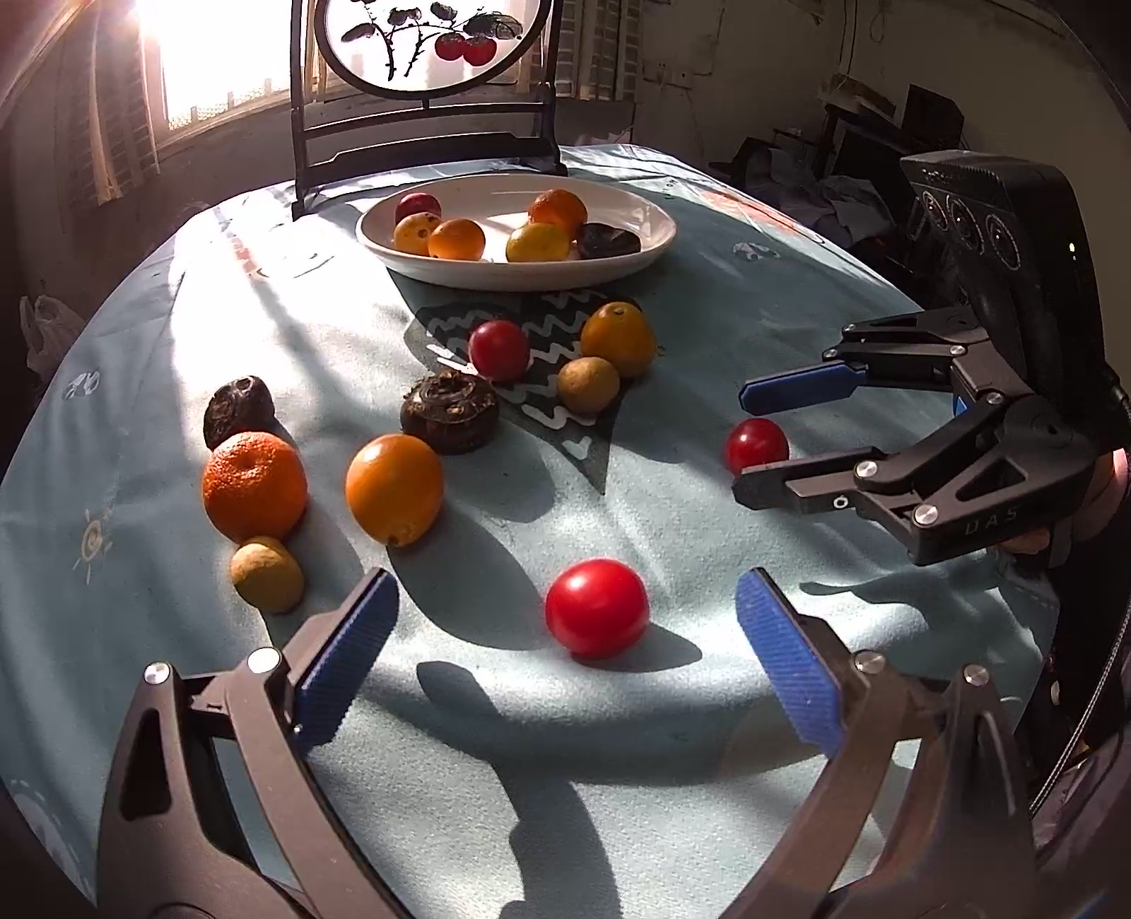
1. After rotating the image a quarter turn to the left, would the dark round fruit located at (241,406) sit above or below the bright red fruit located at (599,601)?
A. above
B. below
B.
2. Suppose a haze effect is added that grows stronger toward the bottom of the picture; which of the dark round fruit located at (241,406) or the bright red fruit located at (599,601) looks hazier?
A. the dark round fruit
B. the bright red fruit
B.
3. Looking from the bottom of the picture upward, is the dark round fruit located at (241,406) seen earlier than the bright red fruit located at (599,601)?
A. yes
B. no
B.
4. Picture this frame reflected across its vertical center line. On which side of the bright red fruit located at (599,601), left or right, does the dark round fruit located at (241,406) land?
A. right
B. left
A.
